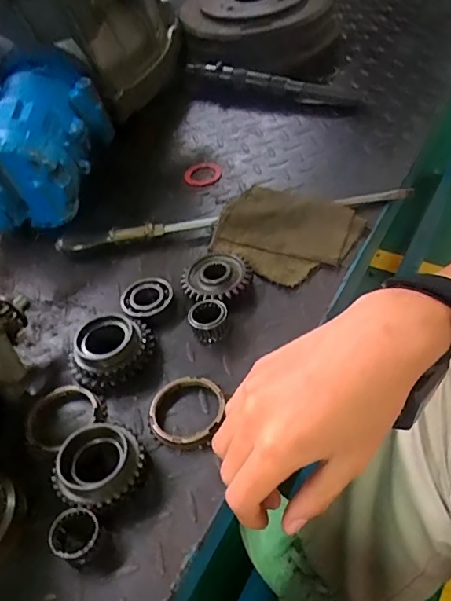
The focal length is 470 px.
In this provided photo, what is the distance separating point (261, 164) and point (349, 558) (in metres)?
0.493

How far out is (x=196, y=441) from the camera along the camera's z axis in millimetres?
349

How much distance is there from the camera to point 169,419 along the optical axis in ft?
1.238

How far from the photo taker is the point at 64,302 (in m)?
0.491

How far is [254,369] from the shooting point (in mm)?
289

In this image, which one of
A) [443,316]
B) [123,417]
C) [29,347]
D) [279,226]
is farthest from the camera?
[279,226]

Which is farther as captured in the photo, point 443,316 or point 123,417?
point 123,417

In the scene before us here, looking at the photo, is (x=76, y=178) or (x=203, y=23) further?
(x=203, y=23)

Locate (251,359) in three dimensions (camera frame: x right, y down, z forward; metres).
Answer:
(0.022, 0.052, 0.402)

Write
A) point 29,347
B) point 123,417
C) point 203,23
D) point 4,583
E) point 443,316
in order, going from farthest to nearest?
point 203,23
point 29,347
point 123,417
point 4,583
point 443,316

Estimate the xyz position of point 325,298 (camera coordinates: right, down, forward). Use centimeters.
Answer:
(9.3, 0.0, 43.6)

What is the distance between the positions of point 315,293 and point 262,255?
0.243ft

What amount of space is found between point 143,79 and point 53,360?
1.484ft

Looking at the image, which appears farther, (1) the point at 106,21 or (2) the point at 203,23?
(2) the point at 203,23

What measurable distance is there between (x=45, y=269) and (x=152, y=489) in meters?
0.301

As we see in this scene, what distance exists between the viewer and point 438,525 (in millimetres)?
394

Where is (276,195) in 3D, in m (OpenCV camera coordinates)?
(0.059, -0.115, 0.548)

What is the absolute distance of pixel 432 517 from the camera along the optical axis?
397 mm

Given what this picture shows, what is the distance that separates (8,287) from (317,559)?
482mm

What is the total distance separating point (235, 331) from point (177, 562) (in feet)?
0.654

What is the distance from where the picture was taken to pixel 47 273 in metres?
0.531

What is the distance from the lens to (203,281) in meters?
0.458

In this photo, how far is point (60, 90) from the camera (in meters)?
0.582
